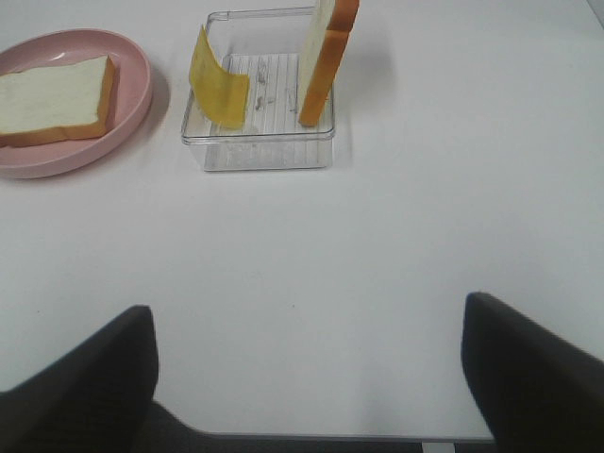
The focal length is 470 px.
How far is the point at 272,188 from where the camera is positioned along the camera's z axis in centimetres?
43.0

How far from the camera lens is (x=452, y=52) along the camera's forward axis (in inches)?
20.54

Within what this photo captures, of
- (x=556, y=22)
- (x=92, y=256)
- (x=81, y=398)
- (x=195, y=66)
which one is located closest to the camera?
(x=81, y=398)

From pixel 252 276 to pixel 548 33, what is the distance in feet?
1.403

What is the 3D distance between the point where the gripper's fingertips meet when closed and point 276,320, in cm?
24.3

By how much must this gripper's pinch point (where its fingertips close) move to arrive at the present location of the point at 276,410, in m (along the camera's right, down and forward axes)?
(-0.017, 0.104, 0.200)

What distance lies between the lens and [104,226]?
0.418 m

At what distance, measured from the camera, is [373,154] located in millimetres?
445

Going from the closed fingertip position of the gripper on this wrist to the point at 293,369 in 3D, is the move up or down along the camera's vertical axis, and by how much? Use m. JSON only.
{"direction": "down", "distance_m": 0.082}

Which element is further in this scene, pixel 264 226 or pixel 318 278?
pixel 264 226

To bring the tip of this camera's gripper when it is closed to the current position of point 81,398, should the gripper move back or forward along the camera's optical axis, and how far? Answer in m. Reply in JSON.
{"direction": "back", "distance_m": 0.037}

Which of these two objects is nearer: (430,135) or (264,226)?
(264,226)

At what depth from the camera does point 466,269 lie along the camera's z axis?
36.9 cm

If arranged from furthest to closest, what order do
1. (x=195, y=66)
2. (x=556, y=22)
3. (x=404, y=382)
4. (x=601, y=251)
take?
(x=556, y=22) > (x=195, y=66) > (x=601, y=251) > (x=404, y=382)

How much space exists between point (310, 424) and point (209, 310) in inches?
4.42

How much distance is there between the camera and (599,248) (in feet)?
1.215

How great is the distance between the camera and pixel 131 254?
400 mm

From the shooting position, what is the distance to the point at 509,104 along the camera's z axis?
0.470 m

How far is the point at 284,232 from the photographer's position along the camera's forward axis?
40.1cm

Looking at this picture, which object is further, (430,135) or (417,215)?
(430,135)

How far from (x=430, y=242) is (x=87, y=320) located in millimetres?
278

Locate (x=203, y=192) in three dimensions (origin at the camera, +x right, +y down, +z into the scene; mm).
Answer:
(-91, -15, 432)

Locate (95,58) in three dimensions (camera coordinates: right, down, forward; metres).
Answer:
(-0.237, -0.174, 0.547)

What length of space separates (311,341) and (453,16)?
42.3cm

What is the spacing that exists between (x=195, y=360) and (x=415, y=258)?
0.607 feet

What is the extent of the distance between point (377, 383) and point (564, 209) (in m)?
0.215

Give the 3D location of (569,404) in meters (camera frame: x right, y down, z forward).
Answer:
(0.044, 0.032, 0.078)
